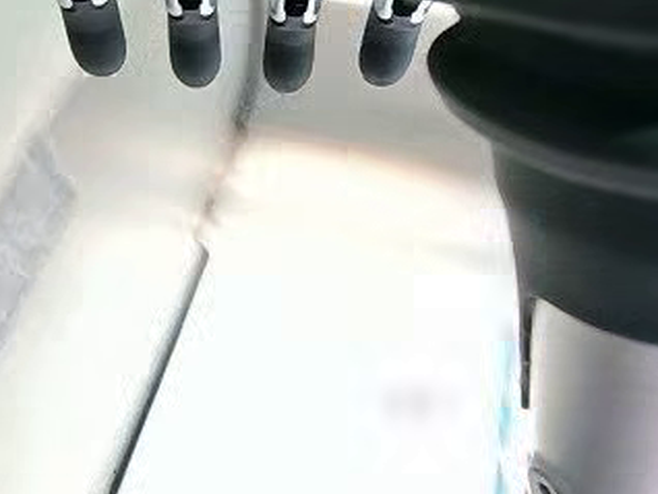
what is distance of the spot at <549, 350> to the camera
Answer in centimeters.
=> Looks like 7 cm.
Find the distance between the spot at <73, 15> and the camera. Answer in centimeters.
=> It's about 15 cm away.
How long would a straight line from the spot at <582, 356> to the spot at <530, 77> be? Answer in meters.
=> approx 0.03 m
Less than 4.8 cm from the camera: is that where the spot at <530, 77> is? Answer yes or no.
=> No.
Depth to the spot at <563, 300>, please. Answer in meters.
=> The depth is 0.07 m.
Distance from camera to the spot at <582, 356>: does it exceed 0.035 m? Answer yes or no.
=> Yes.
